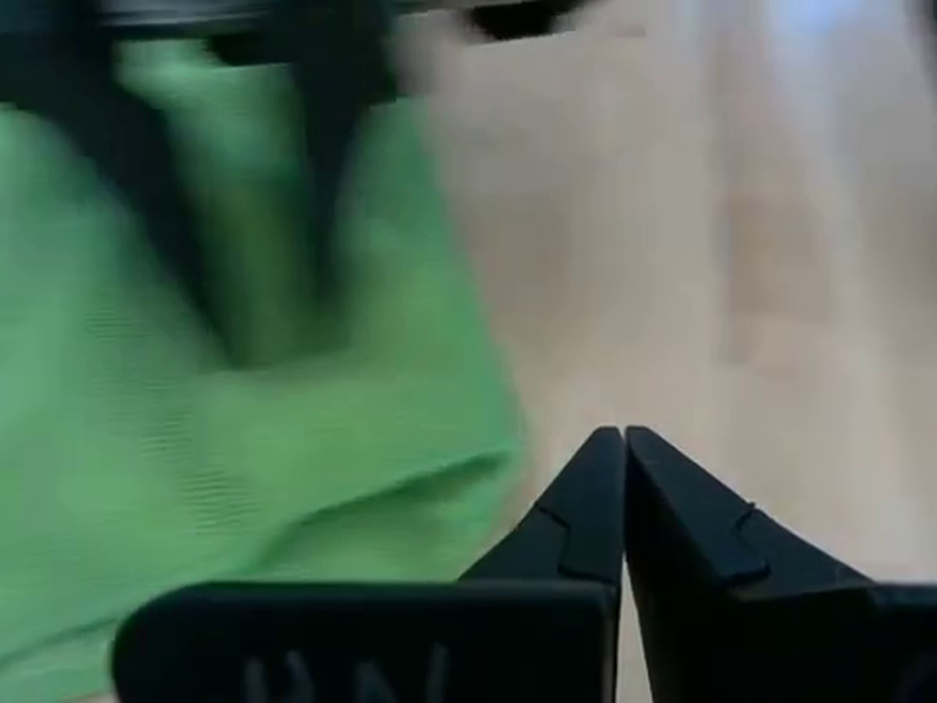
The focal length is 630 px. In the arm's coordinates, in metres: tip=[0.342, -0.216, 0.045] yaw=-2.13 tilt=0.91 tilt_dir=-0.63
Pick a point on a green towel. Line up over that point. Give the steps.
Green towel: at (143, 471)
Where the gripper would land: (584, 546)
Offset right in the image ~ -0.106 m
Offset up in the image ~ 0.015 m
Image right, in the arm's axes = (cos(yaw), sin(yaw)) = (cos(-2.13), sin(-2.13)) = (-0.531, -0.848)
Image up, in the arm's axes = (-sin(yaw), cos(yaw)) = (0.848, -0.531)
Move = offset right * image right + offset up * image up = -0.106 * (-0.531, -0.848) + 0.015 * (0.848, -0.531) = (0.069, 0.082) m
Target = tip + move = (0.342, -0.216) + (0.069, 0.082) = (0.411, -0.134) m
Distance to move = sqrt(0.069**2 + 0.082**2) = 0.107 m
Lined up already (within 0.02 m)? 0.107 >= 0.02, so no
